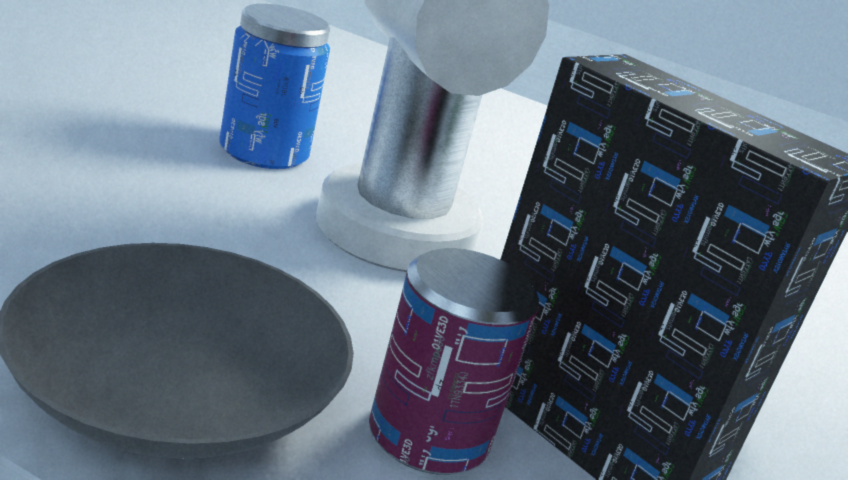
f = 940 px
How far do you reckon the can near (x=451, y=359) is from the jar near (x=274, y=86)? Reply in plain English.
Straight line: 39.1 centimetres.
Could you check which is nearer to the camera, the surface at (x=263, y=62) or the bowl near (x=174, y=348)? Reply in plain English.
I'd say the bowl near (x=174, y=348).
which is deeper the can near (x=451, y=359) or the jar near (x=274, y=86)
Reply in plain English.
The jar, by depth.
For this image, determine the depth of the surface at (x=166, y=417). Reply in plain English.
It's 51.2 centimetres away.
What's the spatial distance between the bowl near (x=174, y=348) and the surface at (x=253, y=117)? Reply in plain English.
Around 29.8 centimetres.
Does the surface at (x=142, y=349) or the surface at (x=241, y=113) sit farther from the camera? Reply in plain English.
The surface at (x=241, y=113) is further away.
I'd like the distance from the camera to the surface at (x=690, y=96). Reply in plain English.
I'd say 51.2 centimetres.
